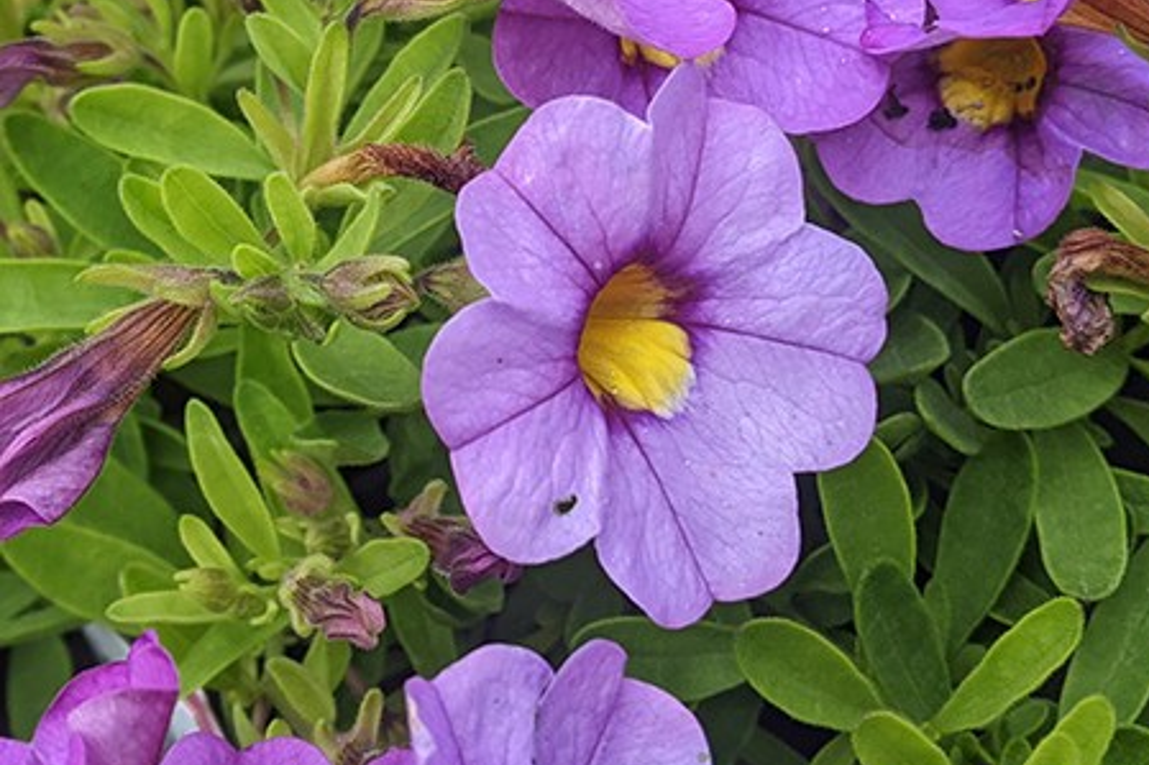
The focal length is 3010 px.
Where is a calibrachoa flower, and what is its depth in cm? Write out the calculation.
Location: (653, 346)
Endpoints: (653, 617), (669, 80)
Apparent size = √((669 - 653)² + (617 - 80)²) = 537 px
True size ≈ 3.5 cm
Depth = focal length · true size / apparent size = 3010 · 3.5 / 537 = 19.6 cm
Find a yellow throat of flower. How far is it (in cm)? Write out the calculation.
Location: (635, 344)
Endpoints: (625, 264), (651, 413)
Apparent size = √((651 - 625)² + (413 - 264)²) = 151 px
True size ≈ 1.0 cm
Depth = focal length · true size / apparent size = 3010 · 1.0 / 151 = 19.9 cm
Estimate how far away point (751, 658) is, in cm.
20.7
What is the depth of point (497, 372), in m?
0.190
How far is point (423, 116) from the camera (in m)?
0.215
